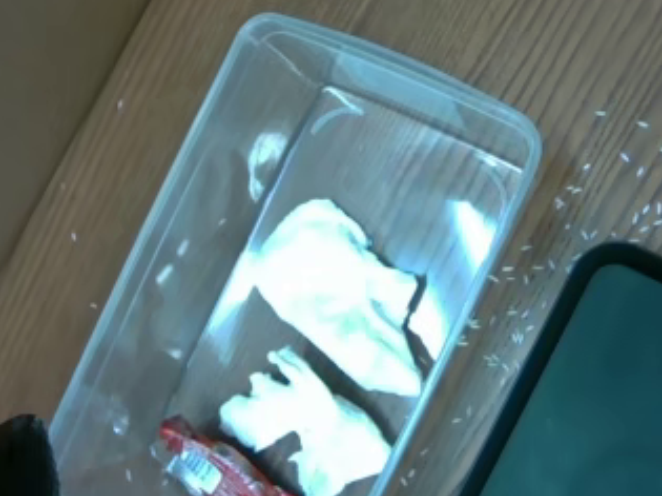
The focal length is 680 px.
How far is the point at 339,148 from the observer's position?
46.4 centimetres

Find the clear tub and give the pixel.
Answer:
[164,284]

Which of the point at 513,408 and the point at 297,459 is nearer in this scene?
the point at 513,408

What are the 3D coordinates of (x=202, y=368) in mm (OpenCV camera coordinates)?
(-88, 83, 487)

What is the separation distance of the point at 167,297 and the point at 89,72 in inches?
8.19

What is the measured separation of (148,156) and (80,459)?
0.218 metres

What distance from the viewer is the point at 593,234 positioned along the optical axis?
1.303 ft

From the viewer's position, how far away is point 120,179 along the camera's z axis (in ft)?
1.745

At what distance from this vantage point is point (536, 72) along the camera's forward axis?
417 millimetres

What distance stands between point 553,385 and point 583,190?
0.117m

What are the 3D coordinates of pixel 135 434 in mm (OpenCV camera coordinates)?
(-132, 126, 484)

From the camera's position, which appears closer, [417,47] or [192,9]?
[417,47]

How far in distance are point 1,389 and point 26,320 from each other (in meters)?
0.057

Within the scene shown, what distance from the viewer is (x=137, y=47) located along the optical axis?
537 mm

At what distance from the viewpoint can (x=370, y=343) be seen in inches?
16.12

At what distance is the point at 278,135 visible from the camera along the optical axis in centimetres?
46.0

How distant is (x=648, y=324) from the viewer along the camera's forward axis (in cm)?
37.8

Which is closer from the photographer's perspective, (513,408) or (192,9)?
(513,408)
